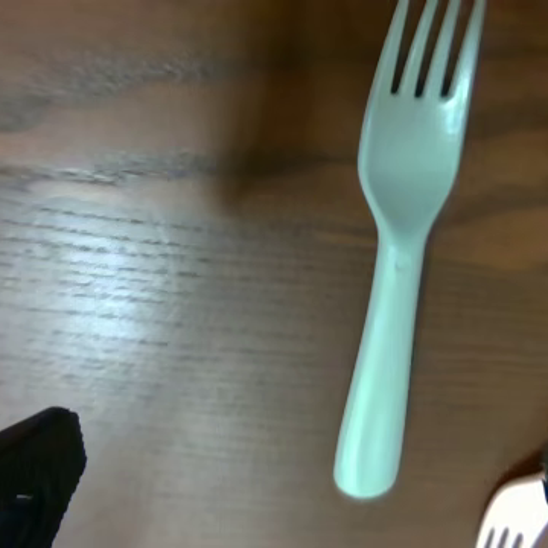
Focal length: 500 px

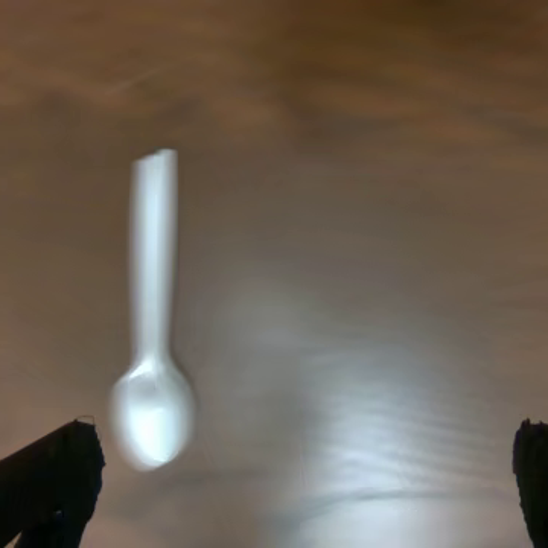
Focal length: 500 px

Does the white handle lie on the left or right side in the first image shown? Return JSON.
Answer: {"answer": "right"}
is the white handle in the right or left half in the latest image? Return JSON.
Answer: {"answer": "left"}
